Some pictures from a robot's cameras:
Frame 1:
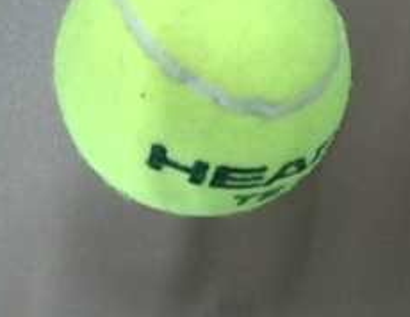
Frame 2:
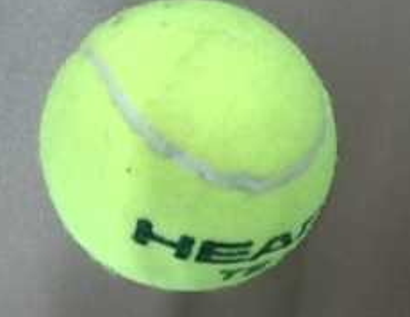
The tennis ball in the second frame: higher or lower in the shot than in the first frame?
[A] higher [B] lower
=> B
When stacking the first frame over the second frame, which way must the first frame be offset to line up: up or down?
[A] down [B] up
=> A
